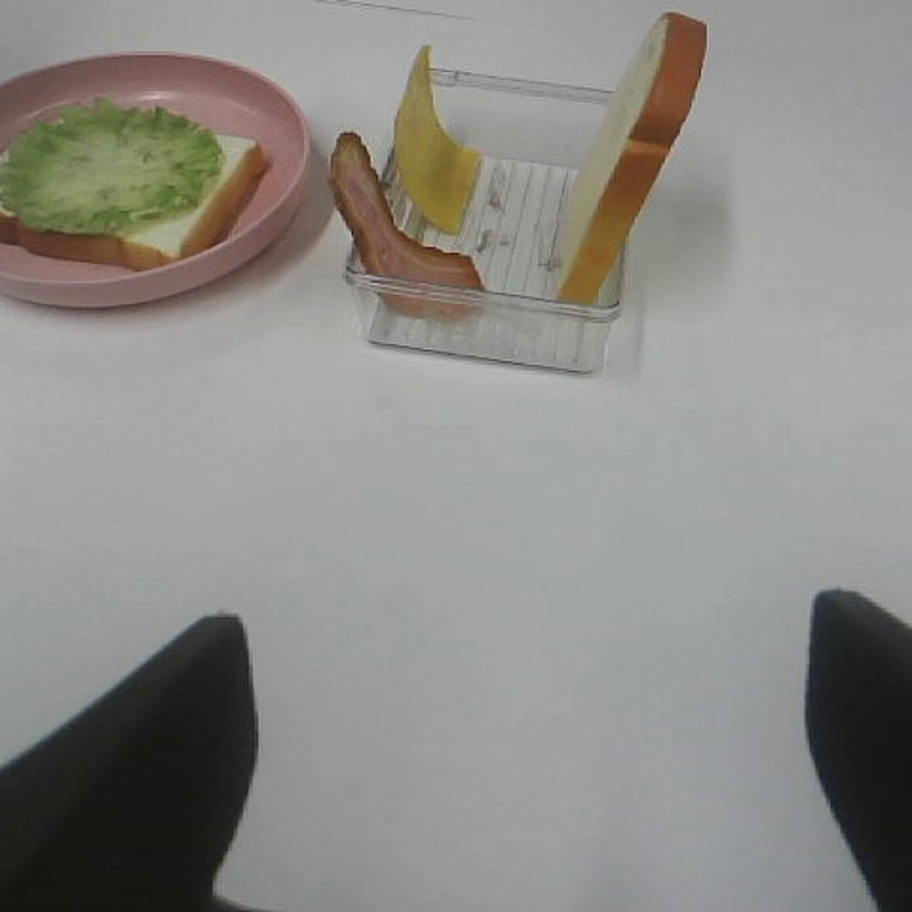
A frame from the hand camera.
Determine the axial distance between the fingertips and the bacon strip. Roughly is fine. Say it as you would aloud. fourteen inches
Relative to the gripper, how far over to the left or right is the bacon strip? Roughly is fine. Say it as you would aloud. left by two inches
